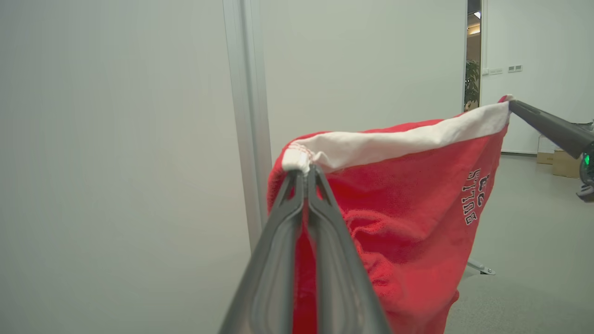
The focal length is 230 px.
pixel of the plain pale wall ... <116, 139>
